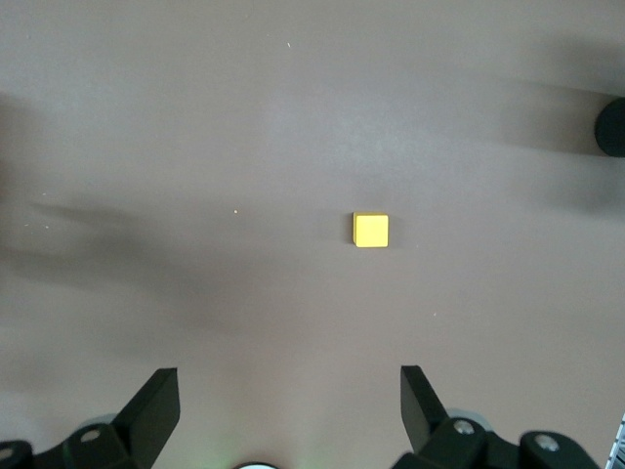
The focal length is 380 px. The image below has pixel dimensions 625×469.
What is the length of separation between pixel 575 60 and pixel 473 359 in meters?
0.52

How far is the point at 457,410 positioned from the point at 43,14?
0.95m

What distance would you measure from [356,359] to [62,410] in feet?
1.81

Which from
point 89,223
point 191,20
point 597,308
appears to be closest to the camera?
point 191,20

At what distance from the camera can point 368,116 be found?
598mm

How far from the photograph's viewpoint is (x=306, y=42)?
57.5 cm

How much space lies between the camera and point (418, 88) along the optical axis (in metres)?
0.59

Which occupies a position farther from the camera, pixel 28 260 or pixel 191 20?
pixel 28 260

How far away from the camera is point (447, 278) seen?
65.2 cm

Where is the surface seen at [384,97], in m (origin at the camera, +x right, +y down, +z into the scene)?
(0.109, -0.218, 0.593)

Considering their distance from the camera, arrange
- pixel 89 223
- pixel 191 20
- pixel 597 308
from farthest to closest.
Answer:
1. pixel 597 308
2. pixel 89 223
3. pixel 191 20

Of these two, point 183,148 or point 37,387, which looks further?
point 37,387

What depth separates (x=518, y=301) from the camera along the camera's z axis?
662 mm

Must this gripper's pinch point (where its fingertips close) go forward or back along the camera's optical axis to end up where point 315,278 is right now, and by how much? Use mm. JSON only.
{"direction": "forward", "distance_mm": 484}

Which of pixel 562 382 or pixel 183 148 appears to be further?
pixel 562 382

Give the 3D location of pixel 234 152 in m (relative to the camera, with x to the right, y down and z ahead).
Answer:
(-0.128, -0.133, 0.605)

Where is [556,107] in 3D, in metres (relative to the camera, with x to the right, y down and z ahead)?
(0.387, -0.205, 0.600)

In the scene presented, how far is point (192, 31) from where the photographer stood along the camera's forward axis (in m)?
0.57

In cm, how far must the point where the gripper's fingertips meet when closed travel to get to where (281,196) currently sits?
47.5

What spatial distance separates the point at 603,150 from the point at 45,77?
35.25 inches

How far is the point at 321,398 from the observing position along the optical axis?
0.69 meters

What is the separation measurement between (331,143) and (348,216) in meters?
0.12

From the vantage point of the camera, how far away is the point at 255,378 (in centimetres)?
68.2

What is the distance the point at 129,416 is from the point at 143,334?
24.09 inches

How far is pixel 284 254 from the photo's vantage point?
63.9 centimetres

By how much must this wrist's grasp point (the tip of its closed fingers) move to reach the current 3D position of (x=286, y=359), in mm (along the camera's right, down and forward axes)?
(-40, 160, 512)

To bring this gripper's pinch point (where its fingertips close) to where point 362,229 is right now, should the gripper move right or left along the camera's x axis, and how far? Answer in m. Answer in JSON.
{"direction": "right", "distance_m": 0.085}
